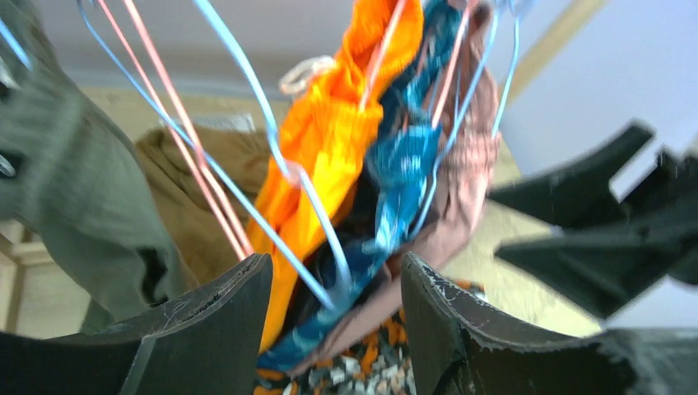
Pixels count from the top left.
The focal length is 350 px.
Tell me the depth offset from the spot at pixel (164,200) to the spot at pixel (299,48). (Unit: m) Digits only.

0.190

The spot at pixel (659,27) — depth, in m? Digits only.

0.698

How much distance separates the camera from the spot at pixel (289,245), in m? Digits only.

0.278

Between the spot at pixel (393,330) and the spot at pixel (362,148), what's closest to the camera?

spot at pixel (362,148)

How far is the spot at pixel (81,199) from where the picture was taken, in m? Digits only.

0.195

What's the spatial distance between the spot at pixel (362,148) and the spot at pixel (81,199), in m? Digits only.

0.177

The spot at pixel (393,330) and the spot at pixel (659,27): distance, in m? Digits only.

0.788

